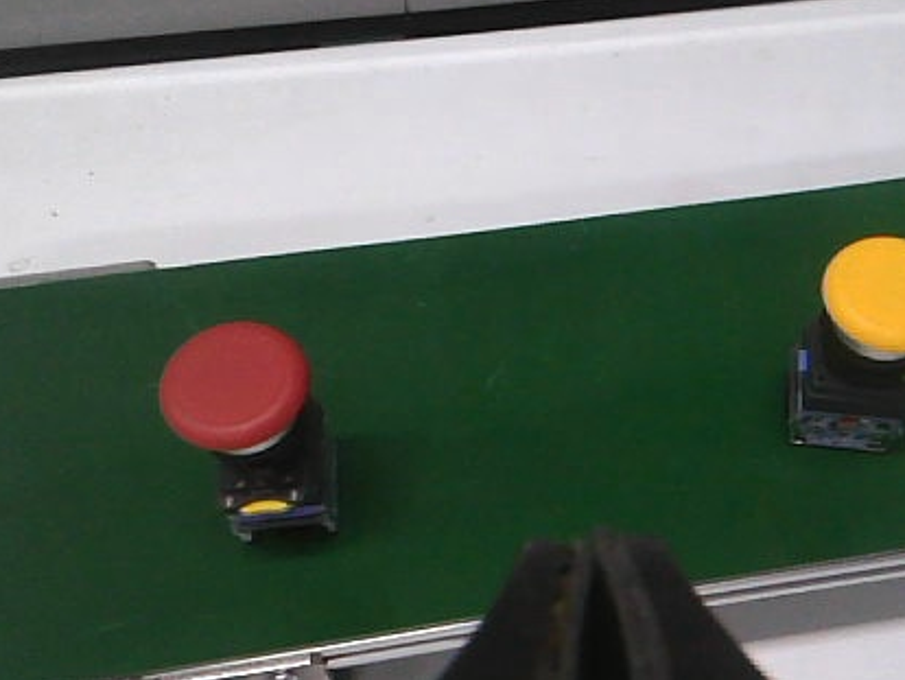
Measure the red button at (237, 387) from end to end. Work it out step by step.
Actual size ≈ 3.9 cm
Edge pixels: (160, 387), (309, 387)
Size in pixels = 309 − 160 = 149 px
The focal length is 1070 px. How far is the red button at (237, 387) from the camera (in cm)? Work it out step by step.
Depth = focal length × actual size / size in pixels = 1070 × 3.9 / 149 = 28.0 cm
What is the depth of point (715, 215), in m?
0.40
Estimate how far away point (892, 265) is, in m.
0.30
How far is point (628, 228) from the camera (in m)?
0.40
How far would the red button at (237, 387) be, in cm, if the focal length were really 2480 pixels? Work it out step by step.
Depth = focal length × actual size / size in pixels = 2480 × 3.9 / 149 = 64.9 cm
